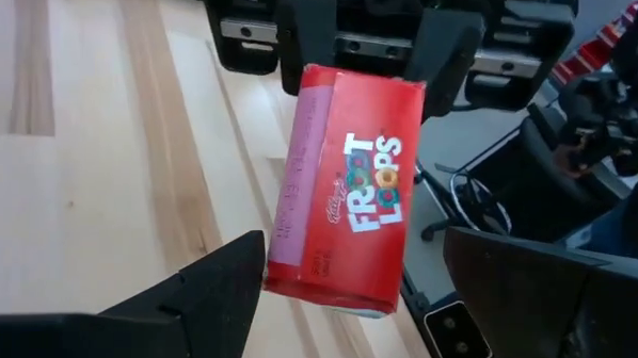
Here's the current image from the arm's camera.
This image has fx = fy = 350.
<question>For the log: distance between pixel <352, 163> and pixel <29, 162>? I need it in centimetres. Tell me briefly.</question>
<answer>A straight line from pixel <352, 163> to pixel <29, 162> would be 20.1 cm long.</answer>
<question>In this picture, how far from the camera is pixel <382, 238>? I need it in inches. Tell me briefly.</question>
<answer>The z-distance from the camera to pixel <382, 238> is 3.9 in.</answer>
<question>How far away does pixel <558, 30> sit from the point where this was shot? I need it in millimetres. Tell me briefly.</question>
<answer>Pixel <558, 30> lies at roughly 171 mm from the camera.</answer>
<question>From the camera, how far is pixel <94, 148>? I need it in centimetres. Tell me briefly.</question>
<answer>The estimated depth of pixel <94, 148> from the camera is 22.4 cm.</answer>
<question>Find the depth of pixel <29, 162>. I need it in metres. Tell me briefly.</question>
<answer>Pixel <29, 162> lies at roughly 0.198 m from the camera.</answer>
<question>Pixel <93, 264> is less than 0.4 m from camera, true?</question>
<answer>yes</answer>
